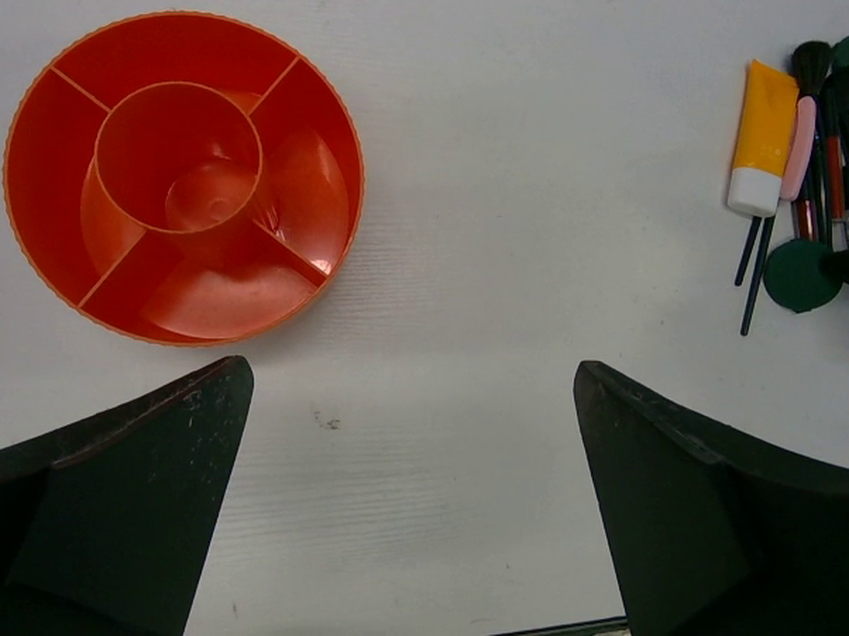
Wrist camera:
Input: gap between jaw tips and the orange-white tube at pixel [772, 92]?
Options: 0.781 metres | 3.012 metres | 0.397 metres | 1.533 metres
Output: 0.397 metres
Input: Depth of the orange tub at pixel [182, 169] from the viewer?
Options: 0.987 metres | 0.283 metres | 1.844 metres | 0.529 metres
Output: 0.283 metres
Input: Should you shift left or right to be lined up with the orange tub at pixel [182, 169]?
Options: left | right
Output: left
